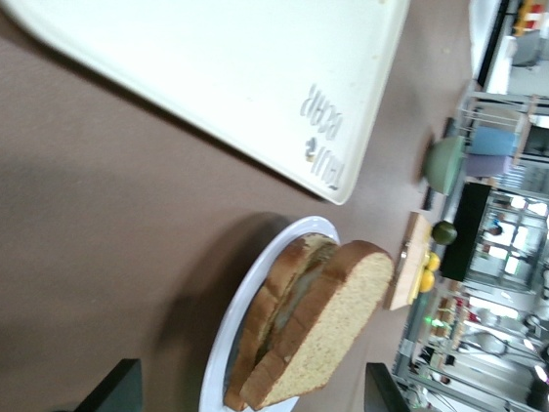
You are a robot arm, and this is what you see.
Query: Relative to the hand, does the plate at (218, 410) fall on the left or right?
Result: Hmm, left.
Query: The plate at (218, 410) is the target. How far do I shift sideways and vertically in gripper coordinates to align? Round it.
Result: It's 0.03 metres left and 0.07 metres down in the gripper's frame.
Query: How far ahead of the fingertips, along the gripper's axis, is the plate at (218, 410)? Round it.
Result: 0.10 metres along the approach axis.
